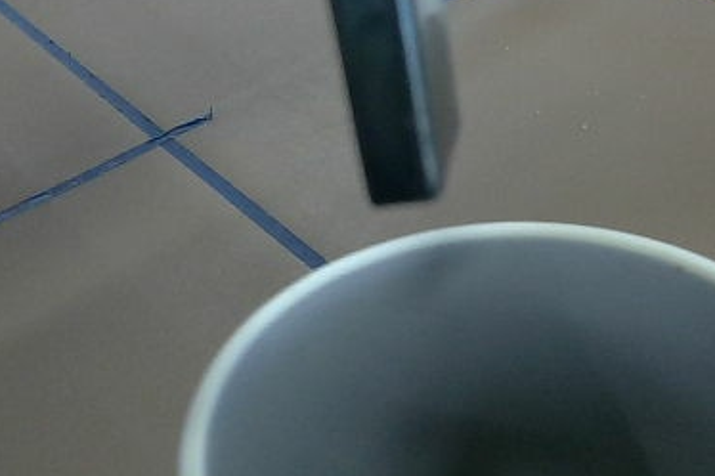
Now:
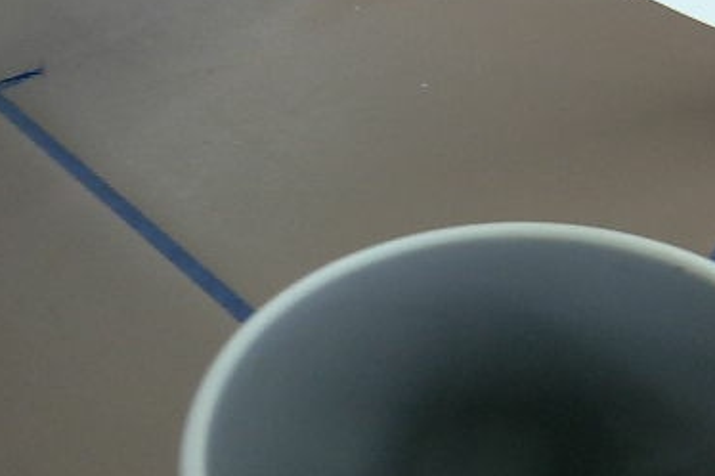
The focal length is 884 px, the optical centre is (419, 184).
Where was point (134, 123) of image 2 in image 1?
[304, 168]
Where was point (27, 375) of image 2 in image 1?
hidden
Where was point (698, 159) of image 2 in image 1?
out of view
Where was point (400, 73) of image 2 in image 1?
[558, 114]
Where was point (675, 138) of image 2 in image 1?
out of view
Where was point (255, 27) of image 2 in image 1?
hidden
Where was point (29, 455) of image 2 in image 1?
out of view
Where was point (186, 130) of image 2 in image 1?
[354, 175]
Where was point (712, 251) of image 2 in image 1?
out of view
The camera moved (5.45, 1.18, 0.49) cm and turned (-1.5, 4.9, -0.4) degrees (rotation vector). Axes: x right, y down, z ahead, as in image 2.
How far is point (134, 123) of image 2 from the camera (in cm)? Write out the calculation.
Match in image 1: (304, 168)
Lens distortion: small
With the camera's turn undone = (304, 168) rotated by (1.5, -4.9, 0.4) degrees = (226, 143)
Disparity in x = 226 - 134 = 92 px
Pixels from centre = 226 - 419 = -193 px
Depth = (focal length * move right - pixels from centre * move ahead) / disparity = (884 * 5.45 - (-193) * 0.49) / 92 = (4817.8 - (-94.57)) / 92 = 4912.37 / 92 = 53.4 cm
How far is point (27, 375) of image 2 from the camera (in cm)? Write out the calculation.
Match in image 1: hidden, so can't triangulate
Depth by eye ~ 39.5 cm
